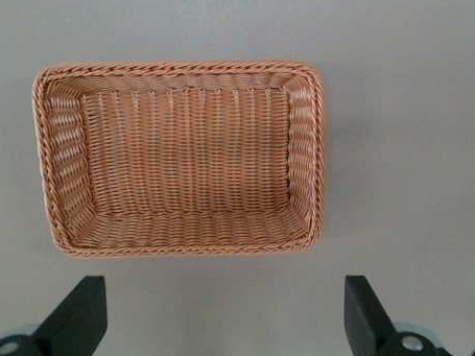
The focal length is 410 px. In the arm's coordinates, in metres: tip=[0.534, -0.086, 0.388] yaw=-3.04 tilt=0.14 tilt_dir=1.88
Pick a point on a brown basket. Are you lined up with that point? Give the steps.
Brown basket: pixel (176, 72)
Spot straight below the gripper: (235, 113)
Error right in the picture ~ -0.066 m
Error up in the picture ~ 0.060 m
Picture right, in the arm's axes = (cos(yaw), sin(yaw)) = (cos(-3.04), sin(-3.04)) = (-0.995, -0.101)
Picture up, in the arm's axes = (-sin(yaw), cos(yaw)) = (0.101, -0.995)
Move = error right * picture right + error up * picture up = -0.066 * (-0.995, -0.101) + 0.060 * (0.101, -0.995) = (0.072, -0.053) m
Target = tip + move = (0.534, -0.086) + (0.072, -0.053) = (0.606, -0.139) m
Length of the move = sqrt(0.072**2 + (-0.053)**2) = 0.089 m
Lined up (within 0.02 m)? 0.089 >= 0.02, so no
